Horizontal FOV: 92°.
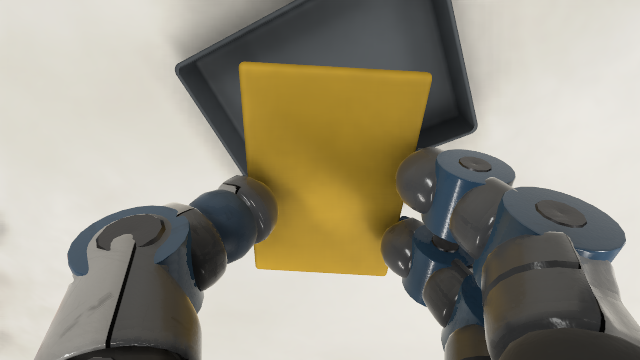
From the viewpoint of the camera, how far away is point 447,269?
9.6cm

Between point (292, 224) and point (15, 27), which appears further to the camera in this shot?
point (15, 27)

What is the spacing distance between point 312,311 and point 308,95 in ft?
1.15

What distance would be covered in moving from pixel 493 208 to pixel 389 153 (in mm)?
41

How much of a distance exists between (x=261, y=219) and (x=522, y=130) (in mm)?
255

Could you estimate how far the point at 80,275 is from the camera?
0.07m

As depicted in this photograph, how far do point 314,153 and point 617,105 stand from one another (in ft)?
0.92

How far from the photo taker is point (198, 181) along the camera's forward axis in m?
0.30

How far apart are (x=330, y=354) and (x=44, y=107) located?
0.43 m

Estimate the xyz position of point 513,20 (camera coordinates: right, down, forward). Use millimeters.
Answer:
(137, -113, 220)

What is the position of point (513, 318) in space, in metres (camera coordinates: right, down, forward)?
(0.033, 0.023, 0.052)

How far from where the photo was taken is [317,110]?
0.330ft

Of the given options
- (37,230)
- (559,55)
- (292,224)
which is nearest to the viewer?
(292,224)

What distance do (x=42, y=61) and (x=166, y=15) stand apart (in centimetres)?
11.2

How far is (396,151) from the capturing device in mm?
107

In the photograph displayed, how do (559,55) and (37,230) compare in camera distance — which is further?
(37,230)

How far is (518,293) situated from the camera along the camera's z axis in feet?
0.18

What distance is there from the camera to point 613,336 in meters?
0.04

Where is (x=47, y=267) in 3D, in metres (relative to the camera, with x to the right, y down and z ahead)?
(-0.322, 0.103, 0.366)

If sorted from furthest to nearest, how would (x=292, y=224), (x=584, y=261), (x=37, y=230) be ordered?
(x=37, y=230) → (x=292, y=224) → (x=584, y=261)

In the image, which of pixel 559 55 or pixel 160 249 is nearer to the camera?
pixel 160 249

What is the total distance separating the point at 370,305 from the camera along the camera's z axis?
382 millimetres

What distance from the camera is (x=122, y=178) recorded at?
0.980ft
